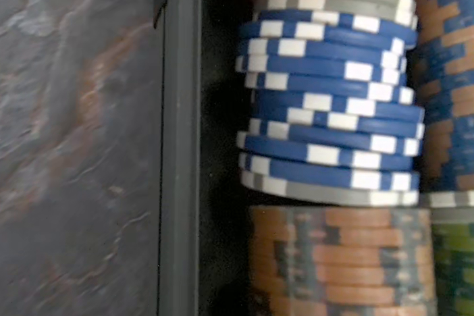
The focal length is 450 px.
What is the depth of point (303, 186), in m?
0.090
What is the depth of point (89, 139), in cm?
13.6
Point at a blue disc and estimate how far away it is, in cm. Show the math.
Pixel: (333, 177)
Edges: (240, 164), (416, 184)
Size in the image = sqrt((416 - 240)**2 + (184 - 164)**2) = 177 px
True size ~ 3.5 cm
Depth = focal length * true size / size in the image = 450 * 3.5 / 177 = 8.9 cm
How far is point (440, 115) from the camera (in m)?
0.107
